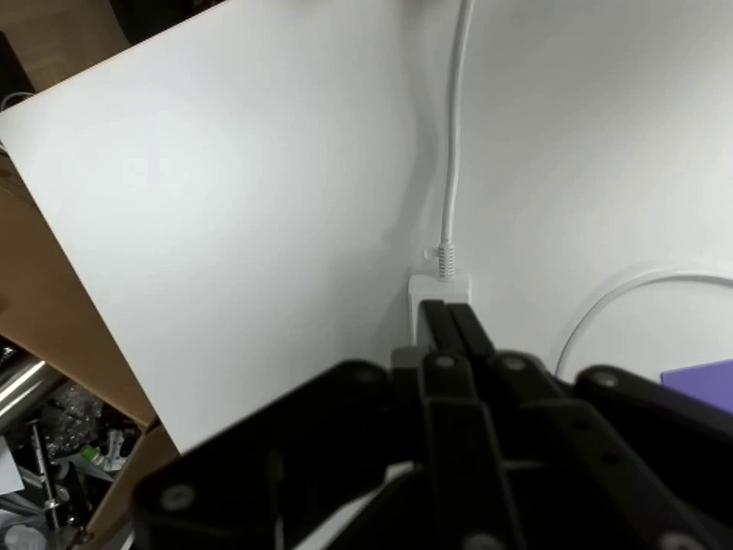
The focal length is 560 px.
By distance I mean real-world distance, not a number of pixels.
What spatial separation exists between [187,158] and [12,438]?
82.4 centimetres

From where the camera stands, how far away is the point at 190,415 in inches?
21.74

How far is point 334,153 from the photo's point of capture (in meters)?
0.437

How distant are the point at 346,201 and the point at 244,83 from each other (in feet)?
0.389

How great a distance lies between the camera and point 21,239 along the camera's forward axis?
989 mm

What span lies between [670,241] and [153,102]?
1.354 ft

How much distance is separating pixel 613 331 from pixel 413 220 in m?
0.187

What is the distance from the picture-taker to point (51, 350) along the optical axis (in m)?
0.861

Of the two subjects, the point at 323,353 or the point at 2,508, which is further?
the point at 2,508

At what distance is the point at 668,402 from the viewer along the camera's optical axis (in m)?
0.115

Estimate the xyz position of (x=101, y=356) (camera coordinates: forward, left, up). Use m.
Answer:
(0.901, 0.435, -0.133)

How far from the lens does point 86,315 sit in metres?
0.944

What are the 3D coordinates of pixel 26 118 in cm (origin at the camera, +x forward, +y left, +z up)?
(45.8, 28.4, 13.0)

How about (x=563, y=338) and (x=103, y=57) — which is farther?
(x=103, y=57)

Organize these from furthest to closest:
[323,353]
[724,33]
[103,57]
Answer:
[103,57]
[323,353]
[724,33]

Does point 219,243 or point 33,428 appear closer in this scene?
point 219,243

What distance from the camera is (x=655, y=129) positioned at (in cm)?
40.3

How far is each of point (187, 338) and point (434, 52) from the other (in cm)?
32.9

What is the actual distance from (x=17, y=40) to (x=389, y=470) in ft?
4.453

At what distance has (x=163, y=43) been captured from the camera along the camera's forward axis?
0.422m

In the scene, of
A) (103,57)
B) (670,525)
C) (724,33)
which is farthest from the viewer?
(103,57)

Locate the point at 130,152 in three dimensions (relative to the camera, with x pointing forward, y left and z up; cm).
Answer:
(45.7, 19.5, 10.2)

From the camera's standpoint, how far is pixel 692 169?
410 mm
